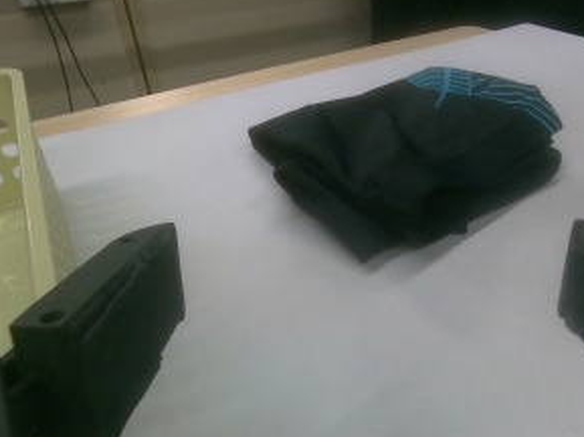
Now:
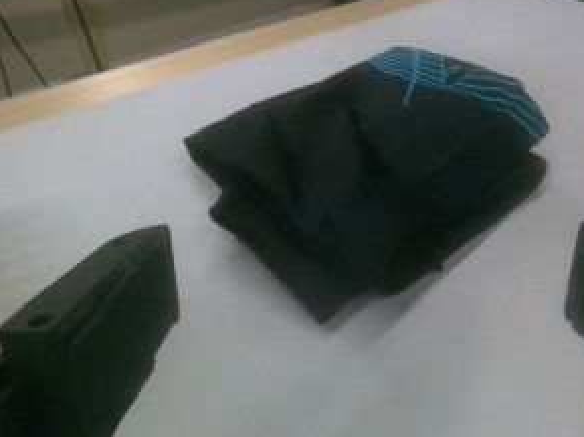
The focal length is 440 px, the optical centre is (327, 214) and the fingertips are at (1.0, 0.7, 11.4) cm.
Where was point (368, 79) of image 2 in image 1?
[405, 91]
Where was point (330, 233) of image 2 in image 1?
[373, 187]
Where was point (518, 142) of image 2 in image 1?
[534, 132]
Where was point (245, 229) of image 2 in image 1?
[303, 186]
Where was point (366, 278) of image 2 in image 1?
[403, 223]
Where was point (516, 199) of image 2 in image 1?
[534, 183]
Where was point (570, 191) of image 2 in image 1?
out of view
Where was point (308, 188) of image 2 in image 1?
[355, 159]
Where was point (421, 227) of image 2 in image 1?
[449, 186]
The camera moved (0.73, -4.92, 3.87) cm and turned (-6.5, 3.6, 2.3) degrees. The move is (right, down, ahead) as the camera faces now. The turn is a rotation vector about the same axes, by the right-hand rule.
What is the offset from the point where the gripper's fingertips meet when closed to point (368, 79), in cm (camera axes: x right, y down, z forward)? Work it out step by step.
In image 1: (405, 91)
Lens distortion: small
With the camera's turn undone = (405, 91) rotated by (6.5, -3.6, -2.3) degrees = (373, 34)
Disparity in y = 34 − 79 = -45 px
Pixels from centre = 34 − 214 = -180 px
Depth = (focal length × move down − pixels from centre × move ahead) ÷ disparity = (440 × (-4.92) − (-180) × 3.87) ÷ (-45) = (-2164.8 − (-696.6)) ÷ (-45) = -1468.2 ÷ (-45) = 32.6 cm
Right of the camera = (x − centre x) × depth ÷ focal length = (368 − 327) × 32.6 ÷ 440 = 3.0 cm
Down from the camera = (y − centre y) × depth ÷ focal length = (79 − 214) × 32.6 ÷ 440 = -10.0 cm
Offset = (right, down, depth) − fingertips = (3.0, -10.0, 32.6) − (1.0, 0.7, 11.4) = (2.0, -10.7, 21.2) cm
Between the fingers? no
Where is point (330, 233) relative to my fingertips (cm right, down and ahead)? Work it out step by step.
In image 1: (373, 187)
Lens distortion: small
With the camera's turn undone = (373, 187) rotated by (6.5, -3.6, -2.3) degrees = (343, 135)
Disparity in y = 135 − 233 = -98 px
Pixels from centre = 135 − 214 = -79 px
Depth = (focal length × move down − pixels from centre × move ahead) ÷ disparity = (440 × (-4.92) − (-79) × 3.87) ÷ (-98) = (-2164.8 − (-305.73)) ÷ (-98) = -1859.07 ÷ (-98) = 19.0 cm
Right of the camera = (x − centre x) × depth ÷ focal length = (330 − 327) × 19.0 ÷ 440 = 0.1 cm
Down from the camera = (y − centre y) × depth ÷ focal length = (233 − 214) × 19.0 ÷ 440 = 0.8 cm
Offset = (right, down, depth) − fingertips = (0.1, 0.8, 19.0) − (1.0, 0.7, 11.4) = (-0.9, 0.1, 7.6) cm
Between the fingers? no
